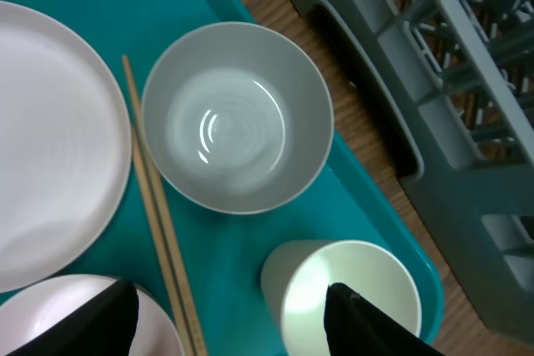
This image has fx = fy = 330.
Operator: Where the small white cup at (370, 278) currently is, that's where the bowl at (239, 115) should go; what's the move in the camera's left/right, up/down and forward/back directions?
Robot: right: 7.4 centimetres, down: 10.4 centimetres, back: 5.4 centimetres
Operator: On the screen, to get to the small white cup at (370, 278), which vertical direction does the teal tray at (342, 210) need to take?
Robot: down
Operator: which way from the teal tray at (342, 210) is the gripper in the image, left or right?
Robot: left
